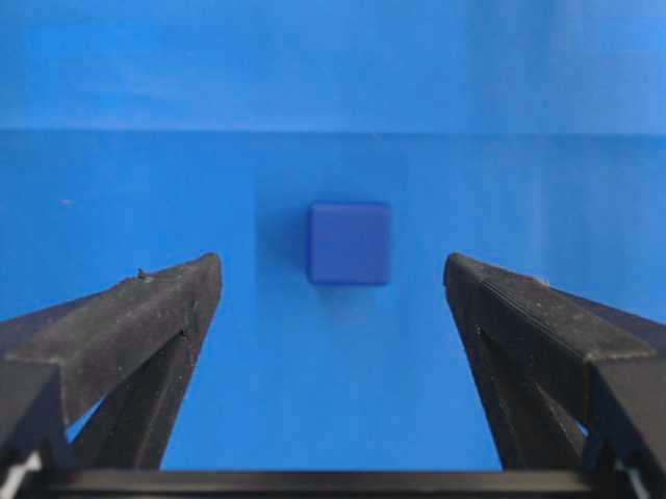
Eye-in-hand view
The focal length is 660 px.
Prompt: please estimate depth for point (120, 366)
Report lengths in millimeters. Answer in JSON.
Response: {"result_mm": 108}

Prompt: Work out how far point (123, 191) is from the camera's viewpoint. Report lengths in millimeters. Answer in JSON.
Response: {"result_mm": 354}

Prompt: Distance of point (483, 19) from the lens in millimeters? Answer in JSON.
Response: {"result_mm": 350}

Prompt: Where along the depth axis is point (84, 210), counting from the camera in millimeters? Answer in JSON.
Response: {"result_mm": 355}

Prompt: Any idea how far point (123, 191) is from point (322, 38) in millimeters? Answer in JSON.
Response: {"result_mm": 134}

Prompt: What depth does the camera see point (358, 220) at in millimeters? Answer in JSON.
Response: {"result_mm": 317}

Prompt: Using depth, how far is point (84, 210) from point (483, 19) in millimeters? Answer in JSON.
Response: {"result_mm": 236}

